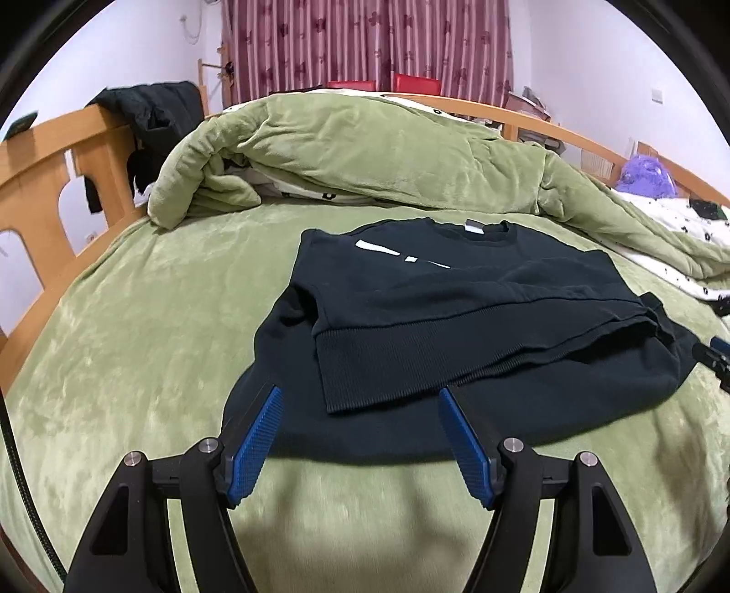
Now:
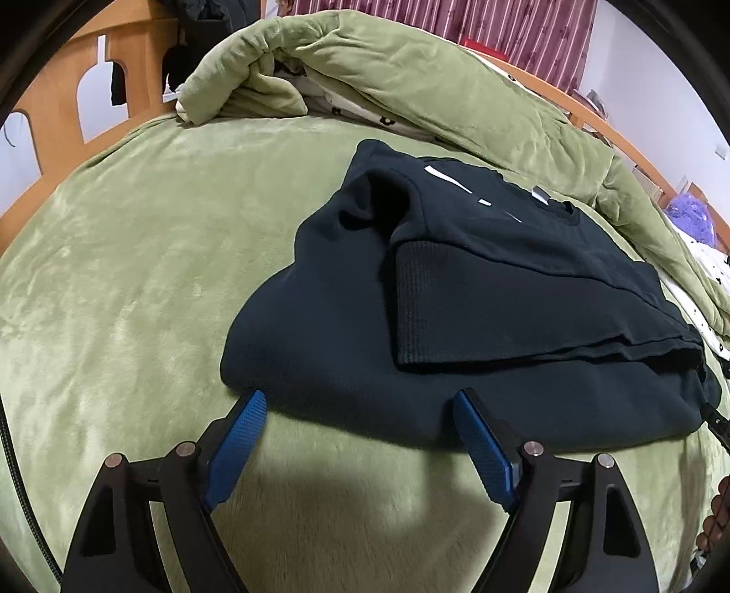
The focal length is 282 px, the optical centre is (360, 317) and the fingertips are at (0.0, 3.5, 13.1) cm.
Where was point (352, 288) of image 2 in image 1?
[295, 370]
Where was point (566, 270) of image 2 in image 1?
[466, 308]
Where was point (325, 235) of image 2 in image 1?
[273, 336]
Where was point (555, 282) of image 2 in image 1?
[454, 322]
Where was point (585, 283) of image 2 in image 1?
[488, 312]
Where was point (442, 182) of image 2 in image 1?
[370, 254]
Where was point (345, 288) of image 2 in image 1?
[290, 371]
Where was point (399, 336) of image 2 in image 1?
[324, 397]
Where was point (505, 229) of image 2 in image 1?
[404, 297]
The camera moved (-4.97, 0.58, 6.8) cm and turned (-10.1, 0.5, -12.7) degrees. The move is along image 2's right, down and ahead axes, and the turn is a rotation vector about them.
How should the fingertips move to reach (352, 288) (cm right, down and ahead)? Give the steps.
Match in image 1: (295, 370)
Lens distortion: small
Corrected for the turn = (295, 370) rotated by (10.1, -0.5, 12.7) degrees = (289, 305)
Parallax in x = 289 - 352 = -63 px
Pixels from centre = 289 - 360 = -71 px
Depth = (focal length * move right - pixels from centre * move ahead) / parallax = (282 * (-4.97) - (-71) * 6.8) / (-63) = (-1401.54 - (-482.8)) / (-63) = -918.74 / (-63) = 14.6 cm
Right of the camera = (x - centre x) * depth / focal length = (352 - 360) * 14.6 / 282 = -0.4 cm
Down from the camera = (y - centre y) * depth / focal length = (288 - 317) * 14.6 / 282 = -1.5 cm
Offset = (right, down, depth) - fingertips = (-0.4, -1.5, 14.6) - (0.0, 3.5, 13.1) = (-0.4, -5.0, 1.5) cm
Would closing now pinch that exact spot? no
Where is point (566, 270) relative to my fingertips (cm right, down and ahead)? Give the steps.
Match in image 1: (466, 308)
Lens distortion: too large to triangulate
Depth ≈ 15.0 cm
Right of the camera ≈ 13.9 cm
Down from the camera ≈ -3.2 cm
Offset = (right, down, depth) - fingertips = (13.9, -3.2, 15.0) - (0.0, 3.5, 13.1) = (13.9, -6.7, 1.9) cm
Would closing now pinch that exact spot? no
